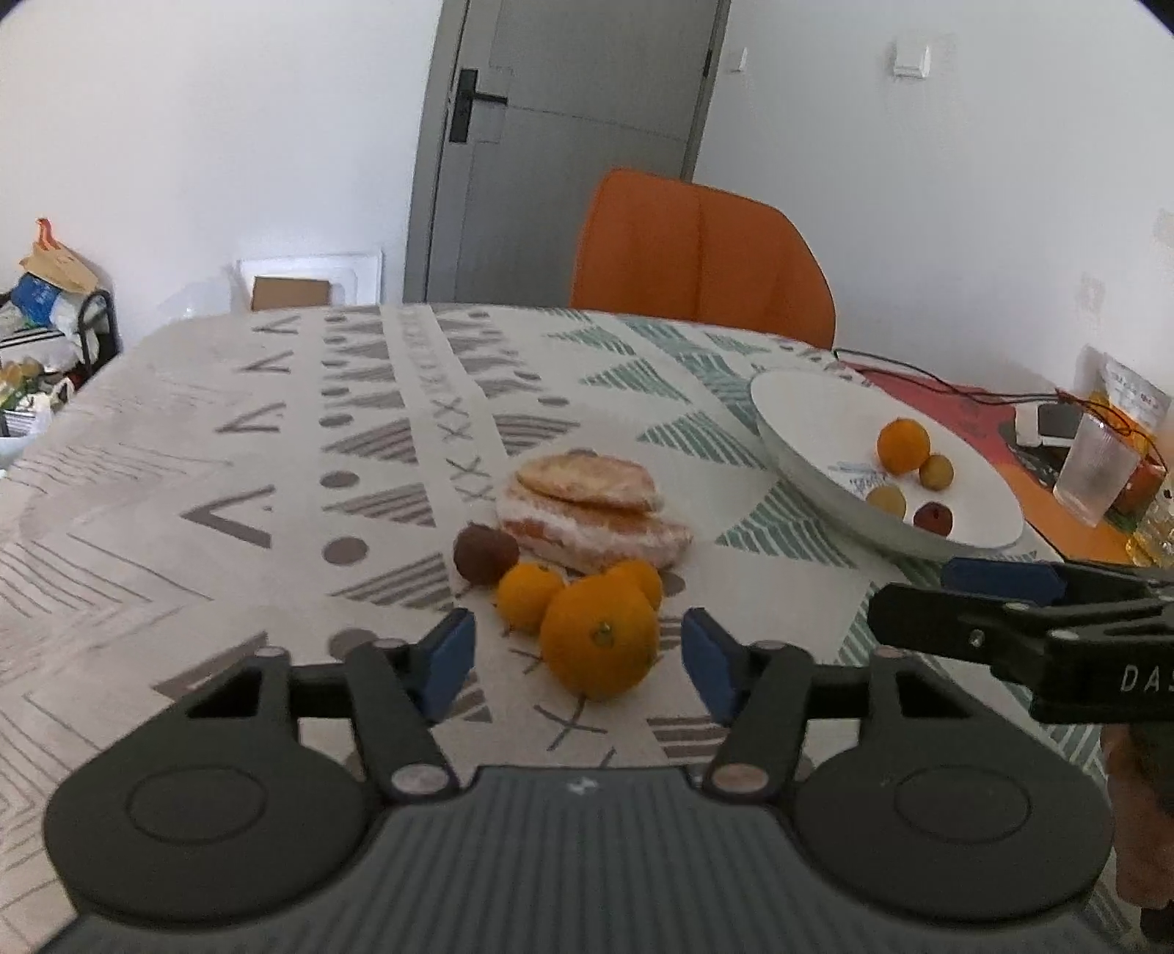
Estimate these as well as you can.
> Looking at this photo, what's the depth of the orange at [601, 630]?
16.1 cm
> Tell me the distance from the viewpoint to the plate at [821, 425].
36.1 cm
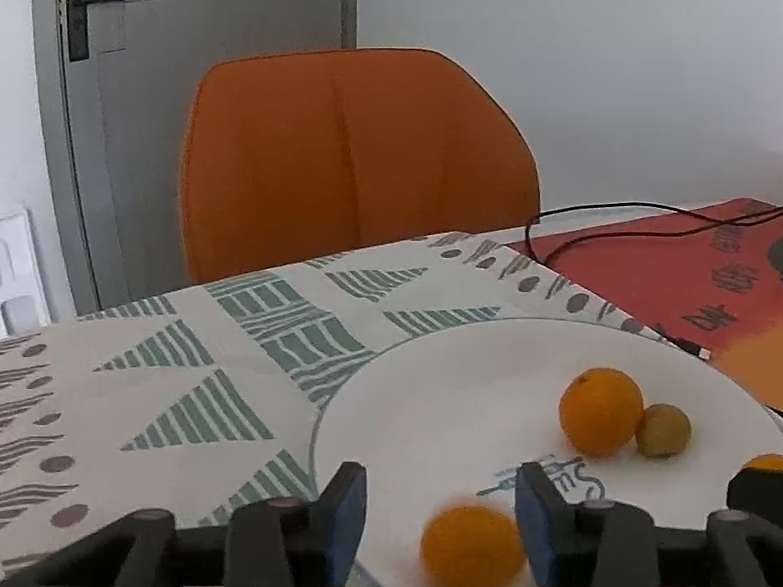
> Looking at this photo, what's the depth of the small orange fruit at [602, 408]?
26.7 cm
> Tell me the distance from the viewpoint to the white plate.
28.8 cm
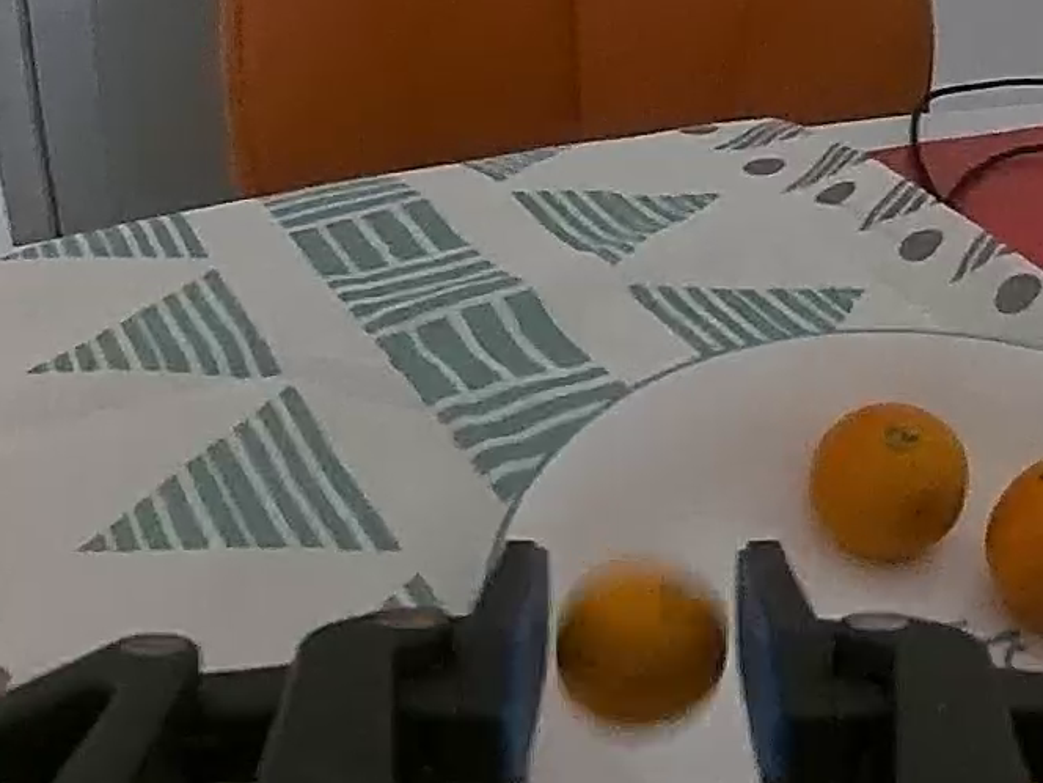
> Looking at this photo, what's the depth of the white plate?
26.7 cm
> Tell me the distance from the viewpoint to the small orange at [891, 466].
26.4 cm
